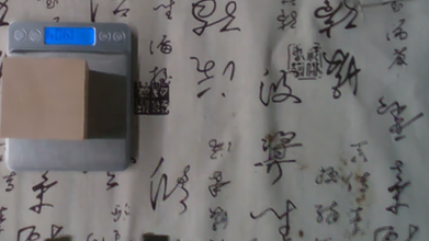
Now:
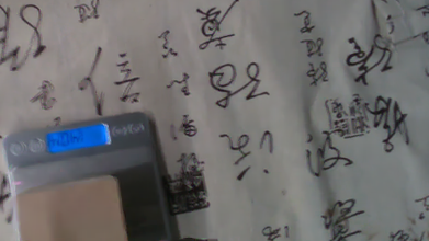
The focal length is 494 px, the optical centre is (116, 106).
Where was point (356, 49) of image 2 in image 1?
[325, 4]
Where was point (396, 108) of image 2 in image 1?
[352, 63]
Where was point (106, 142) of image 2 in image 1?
[92, 44]
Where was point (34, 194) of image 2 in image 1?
[19, 58]
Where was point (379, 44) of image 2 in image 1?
[348, 3]
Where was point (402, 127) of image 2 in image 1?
[353, 80]
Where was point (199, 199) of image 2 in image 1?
[161, 107]
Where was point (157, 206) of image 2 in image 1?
[123, 102]
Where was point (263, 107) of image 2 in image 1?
[233, 41]
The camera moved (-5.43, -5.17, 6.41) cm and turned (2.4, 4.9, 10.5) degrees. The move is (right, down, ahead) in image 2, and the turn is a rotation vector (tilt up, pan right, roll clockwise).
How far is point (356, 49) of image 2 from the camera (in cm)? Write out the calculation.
In image 1: (325, 4)
Lens distortion: small
With the camera's turn undone = (325, 4) rotated by (-2.4, -4.9, -10.5) degrees = (256, -3)
Parallax in x = 256 - 356 = -100 px
Pixels from centre = 256 - 116 = 140 px
Depth = (focal length × move right - pixels from centre × move ahead) / parallax = (494 × (-5.43) - 140 × 6.41) / (-100) = (-2682.42 - 897.4) / (-100) = -3579.82 / (-100) = 35.8 cm
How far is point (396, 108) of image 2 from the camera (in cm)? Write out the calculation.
In image 1: (352, 63)
Lens distortion: small
With the camera's turn undone = (352, 63) rotated by (-2.4, -4.9, -10.5) degrees = (292, 48)
Parallax in x = 292 - 396 = -104 px
Pixels from centre = 292 - 116 = 176 px
Depth = (focal length × move right - pixels from centre × move ahead) / parallax = (494 × (-5.43) - 176 × 6.41) / (-104) = (-2682.42 - 1128.16) / (-104) = -3810.58 / (-104) = 36.6 cm
